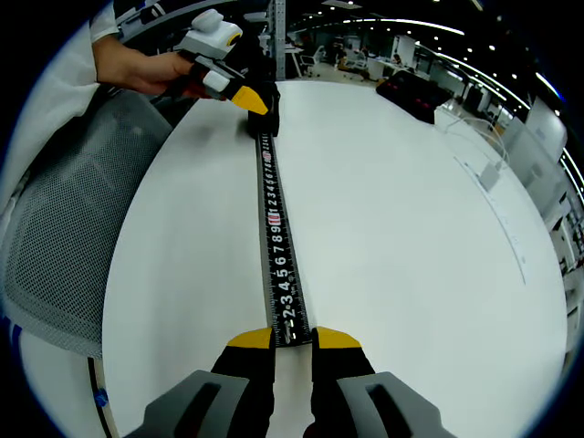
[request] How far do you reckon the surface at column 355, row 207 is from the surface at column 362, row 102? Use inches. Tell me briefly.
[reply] Approximately 15.2 inches.
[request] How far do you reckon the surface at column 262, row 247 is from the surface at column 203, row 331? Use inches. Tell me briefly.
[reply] Approximately 3.3 inches.
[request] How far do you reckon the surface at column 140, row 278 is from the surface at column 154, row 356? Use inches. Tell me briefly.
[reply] Approximately 2.9 inches.
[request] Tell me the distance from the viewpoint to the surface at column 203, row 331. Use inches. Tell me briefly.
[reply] 4.7 inches, roughly.
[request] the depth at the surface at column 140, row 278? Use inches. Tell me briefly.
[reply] About 5.4 inches.
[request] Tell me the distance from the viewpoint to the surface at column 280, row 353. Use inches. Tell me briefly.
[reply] Looks like 4.5 inches.
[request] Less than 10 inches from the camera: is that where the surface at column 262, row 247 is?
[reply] Yes
